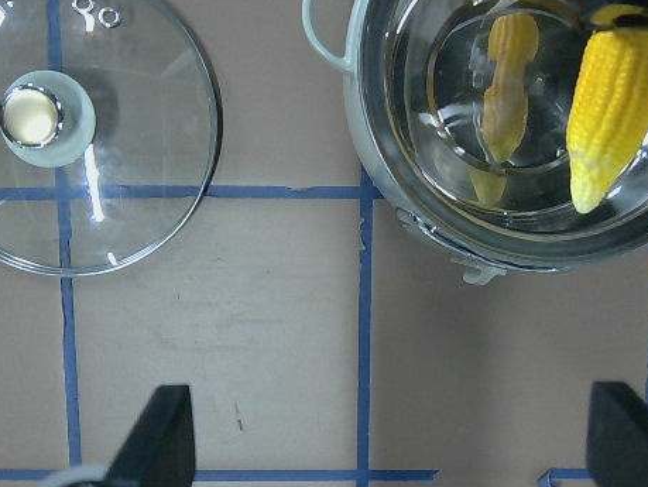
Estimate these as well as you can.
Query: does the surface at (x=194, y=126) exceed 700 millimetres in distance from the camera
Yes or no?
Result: no
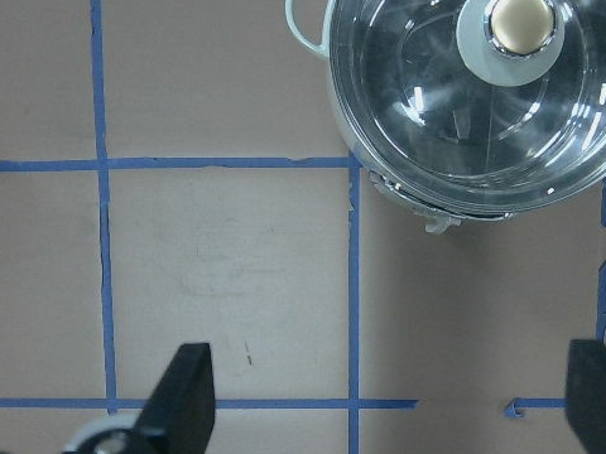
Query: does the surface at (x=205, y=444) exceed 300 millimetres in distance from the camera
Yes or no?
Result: no
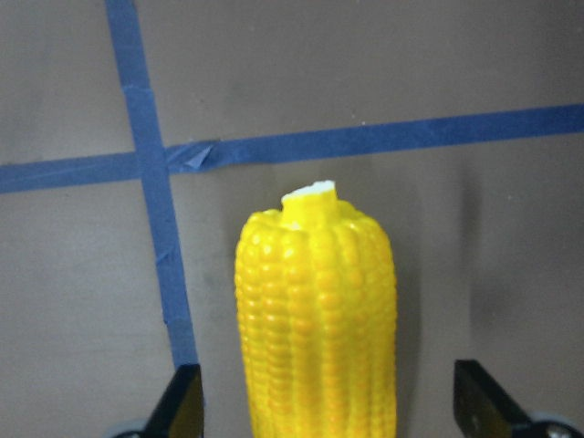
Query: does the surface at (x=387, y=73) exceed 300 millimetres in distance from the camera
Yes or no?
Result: no
